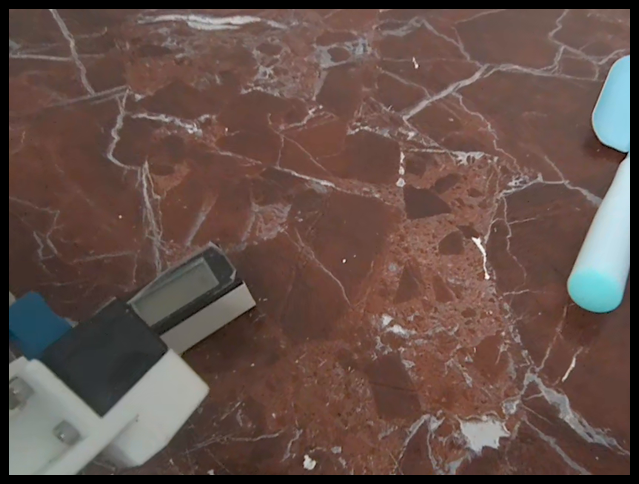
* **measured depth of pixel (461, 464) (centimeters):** 20.7
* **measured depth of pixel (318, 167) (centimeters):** 32.4
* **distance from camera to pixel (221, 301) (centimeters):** 25.7
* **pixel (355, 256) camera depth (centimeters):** 28.0
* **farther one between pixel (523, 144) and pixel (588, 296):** pixel (523, 144)
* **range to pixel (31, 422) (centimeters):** 17.0
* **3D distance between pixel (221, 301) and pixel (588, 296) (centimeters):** 17.7
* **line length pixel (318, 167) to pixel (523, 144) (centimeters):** 13.2
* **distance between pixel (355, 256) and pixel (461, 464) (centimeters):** 11.8
